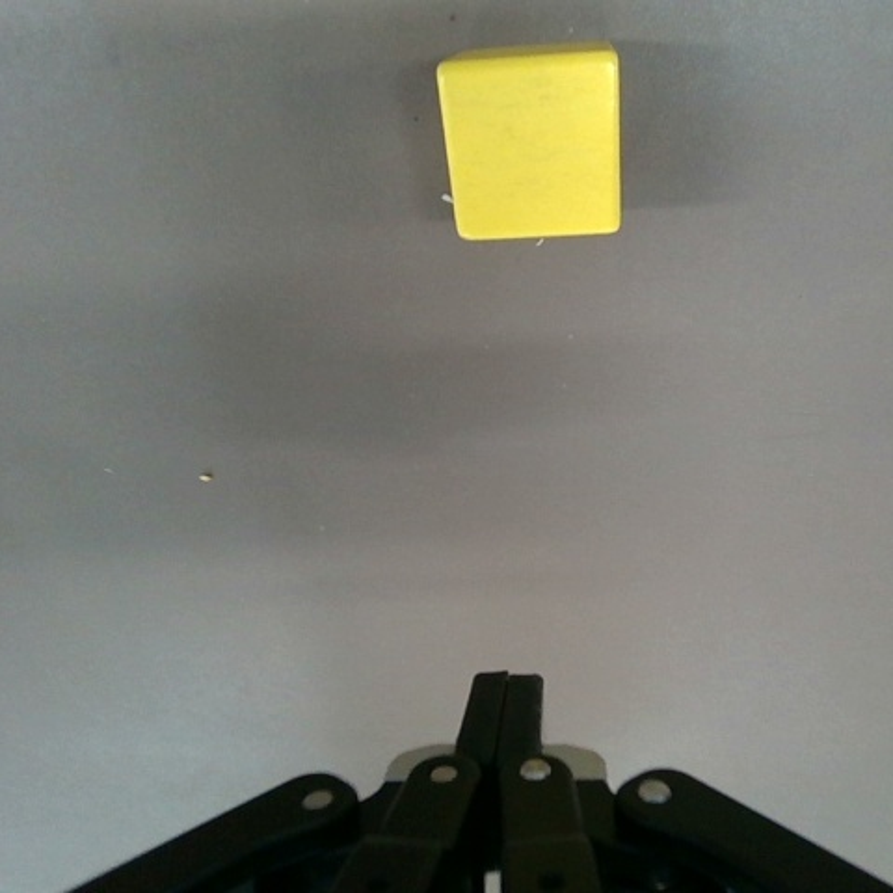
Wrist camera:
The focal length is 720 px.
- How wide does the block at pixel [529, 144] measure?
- I'd estimate 4.9 centimeters.
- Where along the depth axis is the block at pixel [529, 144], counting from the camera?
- The depth is 20.2 centimeters.
